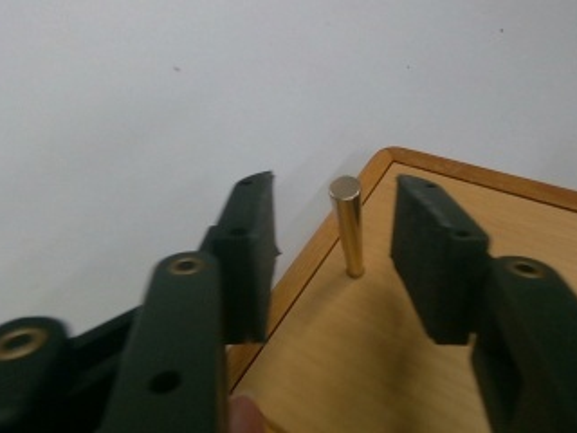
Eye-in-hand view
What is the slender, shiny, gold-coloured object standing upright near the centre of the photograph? It appears to be a cylindrical metal pin.
Tell me how far it is between point (401, 83) and the brass pin at (347, 224). Roughly is fine. ~13cm.
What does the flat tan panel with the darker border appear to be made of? The panel appears to be made of wood.
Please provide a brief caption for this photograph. Gripper jaws around an upright metal pin
Which is nearer to the camera, would you say: point (419, 370) or point (157, 17)? Point (419, 370).
i need the depth for point (105, 87)
Roughly is fine. ~18cm.
Which is nearer to us in this shot, the brass pin at (347, 224) or point (401, 83)? The brass pin at (347, 224).
